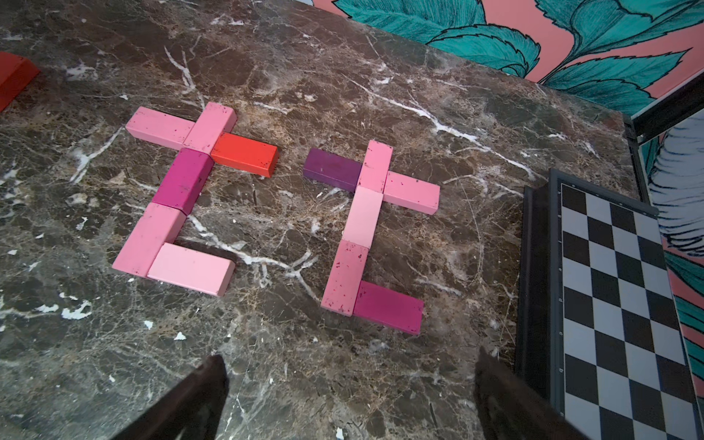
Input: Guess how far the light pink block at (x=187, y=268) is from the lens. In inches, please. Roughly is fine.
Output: Somewhere near 8 inches.
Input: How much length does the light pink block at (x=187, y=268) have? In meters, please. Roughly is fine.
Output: That's around 0.06 meters.
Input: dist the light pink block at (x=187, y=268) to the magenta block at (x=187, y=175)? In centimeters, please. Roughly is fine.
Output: Roughly 9 centimeters.
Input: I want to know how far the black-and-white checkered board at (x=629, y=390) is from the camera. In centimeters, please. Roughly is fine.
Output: Looks like 20 centimeters.
